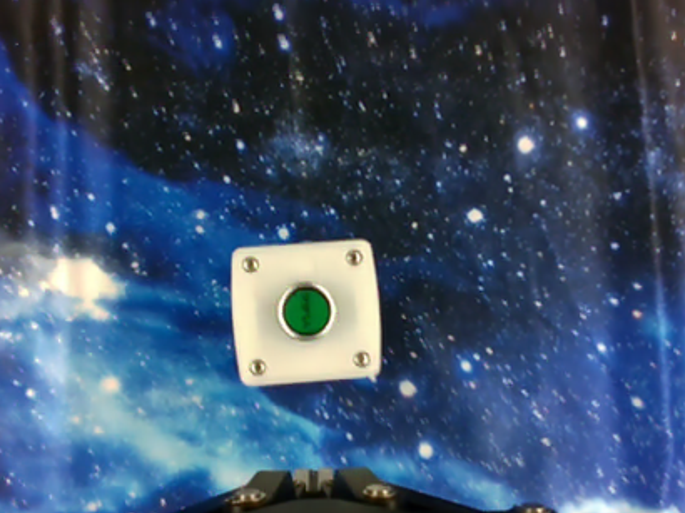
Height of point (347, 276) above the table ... 0.071 meters
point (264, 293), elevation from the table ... 0.072 meters
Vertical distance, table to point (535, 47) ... 0.000 meters
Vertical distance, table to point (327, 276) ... 0.072 meters
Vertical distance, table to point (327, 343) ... 0.070 meters
